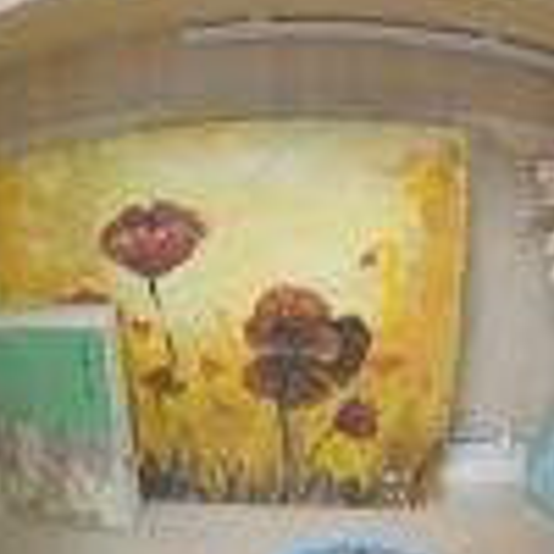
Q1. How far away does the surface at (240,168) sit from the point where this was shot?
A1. Maybe 432 millimetres.

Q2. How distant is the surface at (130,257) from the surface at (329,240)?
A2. Just about 189 millimetres.

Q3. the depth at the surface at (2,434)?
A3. Roughly 459 millimetres.

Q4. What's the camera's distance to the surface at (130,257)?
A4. Close to 458 millimetres.

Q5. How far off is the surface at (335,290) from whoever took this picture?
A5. Estimated at 442 millimetres.

